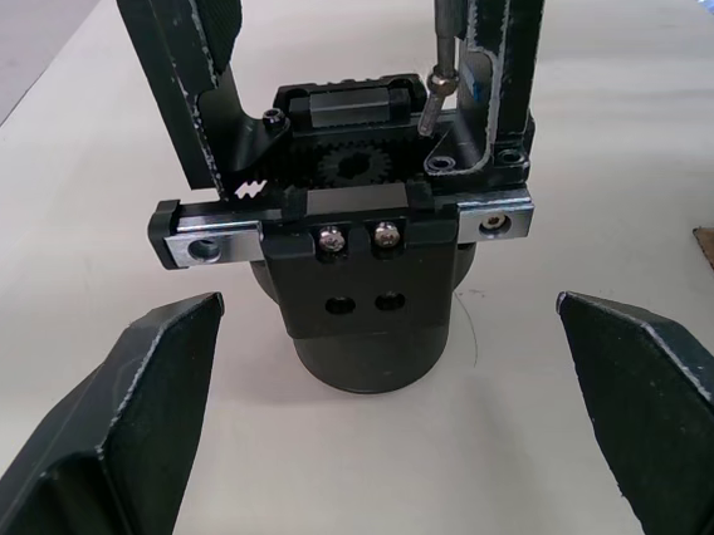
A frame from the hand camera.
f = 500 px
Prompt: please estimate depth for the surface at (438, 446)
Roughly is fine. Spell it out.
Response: twelve centimetres

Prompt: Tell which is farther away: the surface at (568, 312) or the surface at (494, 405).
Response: the surface at (494, 405)

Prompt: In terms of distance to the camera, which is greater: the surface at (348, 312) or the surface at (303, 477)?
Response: the surface at (303, 477)

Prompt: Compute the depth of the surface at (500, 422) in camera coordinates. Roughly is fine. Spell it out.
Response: thirteen centimetres

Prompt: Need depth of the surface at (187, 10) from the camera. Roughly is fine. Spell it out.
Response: seven centimetres

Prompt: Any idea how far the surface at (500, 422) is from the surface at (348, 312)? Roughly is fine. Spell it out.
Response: six centimetres

